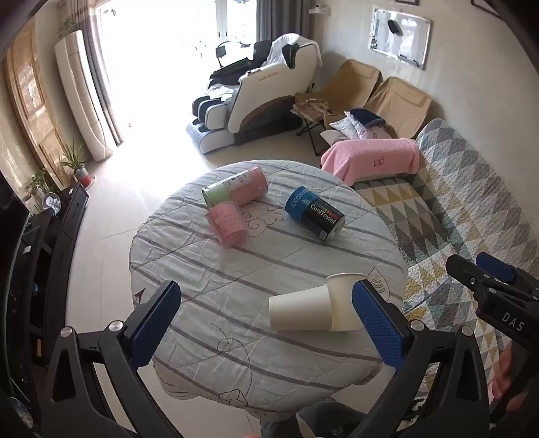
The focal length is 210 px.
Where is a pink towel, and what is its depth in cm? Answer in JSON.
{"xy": [371, 160], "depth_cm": 91.2}
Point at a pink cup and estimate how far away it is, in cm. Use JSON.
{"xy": [226, 226], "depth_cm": 36.6}
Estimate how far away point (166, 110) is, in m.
2.505
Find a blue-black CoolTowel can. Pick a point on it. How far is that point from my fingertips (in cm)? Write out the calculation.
Where the fingertips would meet: pixel (264, 275), depth ≈ 13.1 cm
Blue-black CoolTowel can: pixel (315, 214), depth ≈ 38.2 cm
Forward = object depth - fingertip depth = 38.2 - 13.1 = 25.1 cm
Right of the fingertips ≈ 9.5 cm
Down from the fingertips ≈ -4.8 cm
Distance = sqrt(forward^2 + right^2 + down^2) = sqrt(25.1^2 + 9.5^2 + (-4.8)^2) = 27.3 cm
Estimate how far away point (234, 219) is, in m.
0.377
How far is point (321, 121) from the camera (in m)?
1.473
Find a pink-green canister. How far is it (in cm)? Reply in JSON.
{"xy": [236, 190], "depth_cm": 41.6}
